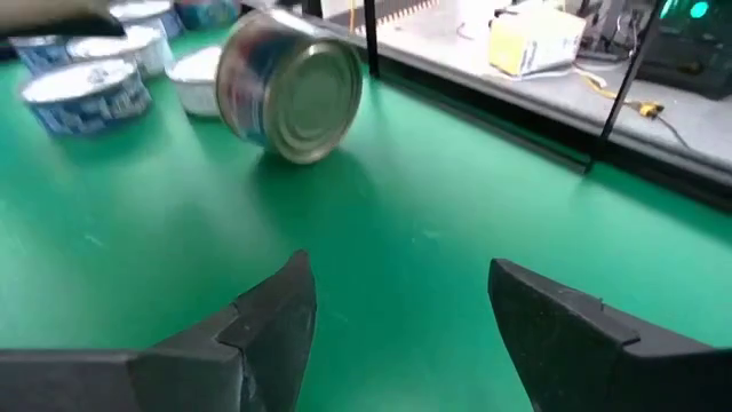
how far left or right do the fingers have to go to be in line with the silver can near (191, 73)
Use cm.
Left by 15.3 cm.
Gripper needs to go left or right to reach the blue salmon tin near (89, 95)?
Left.
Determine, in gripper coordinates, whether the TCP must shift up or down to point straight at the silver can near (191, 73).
Up.
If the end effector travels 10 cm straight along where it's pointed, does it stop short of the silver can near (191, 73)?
Yes.
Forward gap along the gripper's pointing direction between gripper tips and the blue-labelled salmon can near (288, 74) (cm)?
11.5 cm.
